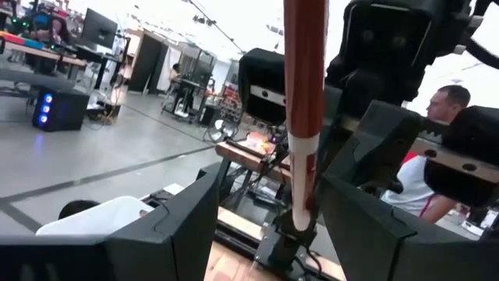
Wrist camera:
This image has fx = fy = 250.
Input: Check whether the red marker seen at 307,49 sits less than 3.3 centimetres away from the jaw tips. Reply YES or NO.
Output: NO
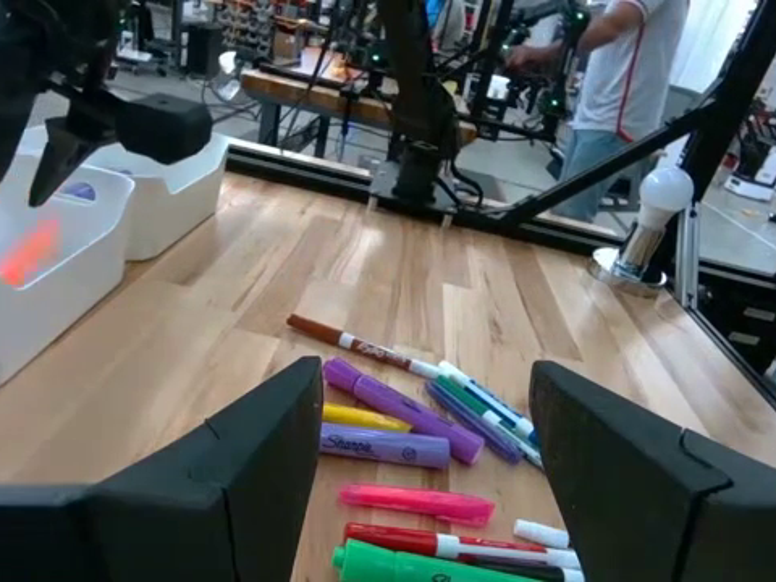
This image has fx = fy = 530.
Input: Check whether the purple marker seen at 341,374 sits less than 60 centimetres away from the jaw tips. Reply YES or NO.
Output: YES
